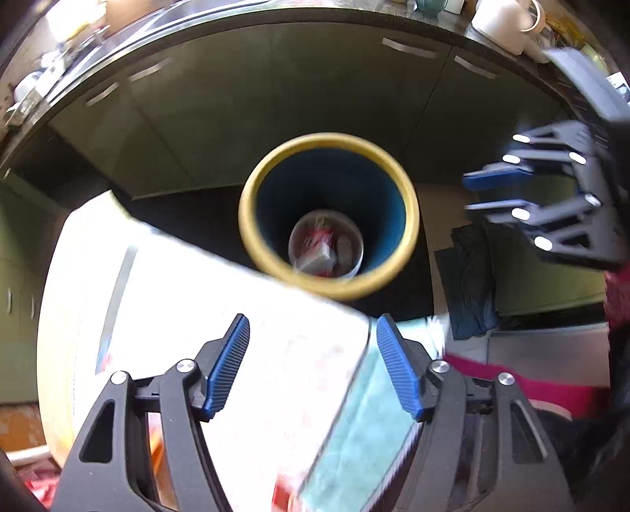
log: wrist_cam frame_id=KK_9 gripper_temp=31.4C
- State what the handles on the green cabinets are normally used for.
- They are normally used for pulling the cabinet doors or drawers open and closed.
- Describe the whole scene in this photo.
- A wide-angle view of a kitchen shows green cabinets with a dark countertop curving across the top. In the middle is a round container with a yellow rim and dark blue inside, holding a smaller clear cup, near a table covered with pale cloths. Dark gripper fingers with blue pads reach in from the bottom, and another similar gripper is at the right.
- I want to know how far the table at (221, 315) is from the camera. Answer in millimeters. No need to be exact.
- The table at (221, 315) sits about 219 millimetres away.
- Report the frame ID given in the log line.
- The frame ID is KK_9.
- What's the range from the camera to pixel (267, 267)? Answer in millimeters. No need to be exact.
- Looks like 277 millimetres.
